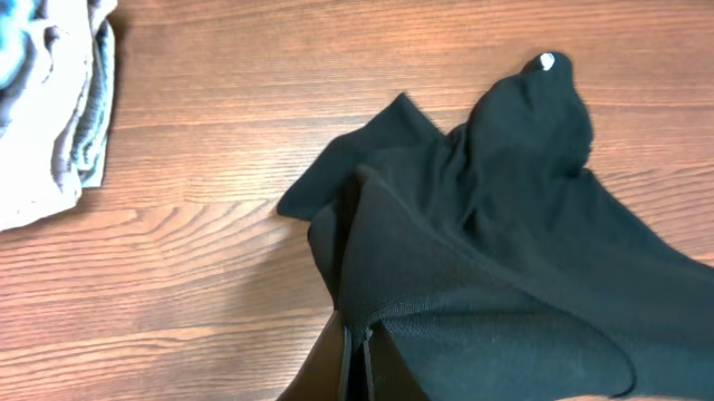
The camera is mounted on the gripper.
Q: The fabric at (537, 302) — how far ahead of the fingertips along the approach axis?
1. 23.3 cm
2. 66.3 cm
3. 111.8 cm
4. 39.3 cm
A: 1.
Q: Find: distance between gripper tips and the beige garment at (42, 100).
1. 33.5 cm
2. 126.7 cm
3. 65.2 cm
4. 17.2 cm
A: 1.
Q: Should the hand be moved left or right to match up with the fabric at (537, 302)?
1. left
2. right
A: 2.
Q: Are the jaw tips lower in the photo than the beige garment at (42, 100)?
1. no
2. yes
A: 2.
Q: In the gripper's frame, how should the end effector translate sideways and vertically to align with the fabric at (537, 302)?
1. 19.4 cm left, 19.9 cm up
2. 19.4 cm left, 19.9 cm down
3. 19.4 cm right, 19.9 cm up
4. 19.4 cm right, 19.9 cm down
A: 4.
